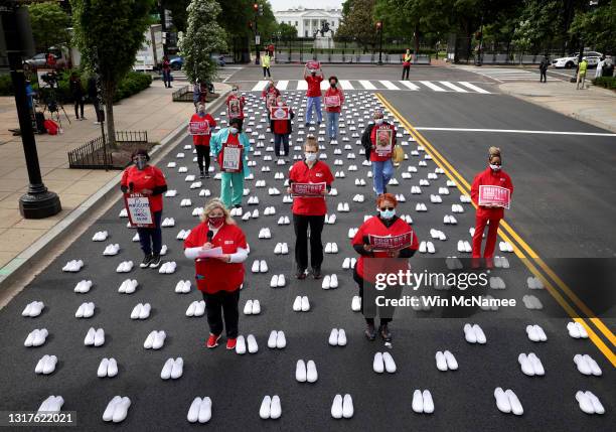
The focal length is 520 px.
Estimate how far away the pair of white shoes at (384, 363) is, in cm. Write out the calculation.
Edge pixels: (372, 364), (396, 364)
True span ≈ 26.9 cm
Span in pixels = 396 − 372 = 24 px
Distance = focal length × true span / span in pixels = 520 × 26.9 / 24 = 582.8 cm
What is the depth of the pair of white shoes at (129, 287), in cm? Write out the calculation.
Edge pixels: (119, 286), (138, 286)
True span ≈ 27.6 cm
Span in pixels = 138 − 119 = 19 px
Distance = focal length × true span / span in pixels = 520 × 27.6 / 19 = 755.4 cm
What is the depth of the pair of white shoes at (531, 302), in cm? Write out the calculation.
Edge pixels: (523, 302), (541, 302)
True span ≈ 25.2 cm
Span in pixels = 541 − 523 = 18 px
Distance = focal length × true span / span in pixels = 520 × 25.2 / 18 = 728.0 cm
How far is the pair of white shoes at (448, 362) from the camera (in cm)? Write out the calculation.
Edge pixels: (435, 364), (458, 364)
True span ≈ 25.9 cm
Span in pixels = 458 − 435 = 23 px
Distance = focal length × true span / span in pixels = 520 × 25.9 / 23 = 585.6 cm
